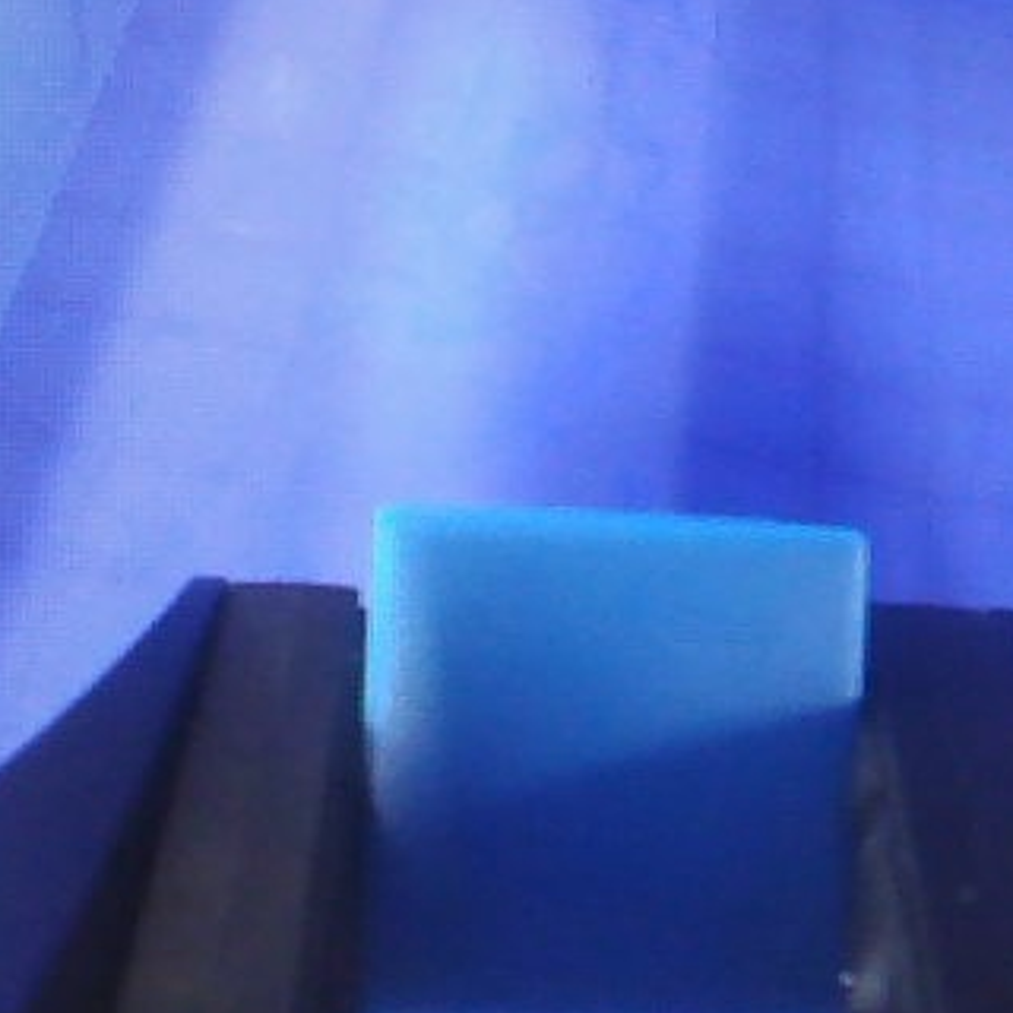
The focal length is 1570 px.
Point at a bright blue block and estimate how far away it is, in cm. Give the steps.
Location: (609, 694)
Endpoints: (375, 767), (846, 767)
Span in pixels = 846 - 375 = 471 px
Physical span ≈ 3.1 cm
Depth = focal length × physical span / span in pixels = 1570 × 3.1 / 471 = 10.3 cm
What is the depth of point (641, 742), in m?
0.104
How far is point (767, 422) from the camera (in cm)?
37.9
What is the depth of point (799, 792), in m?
0.105
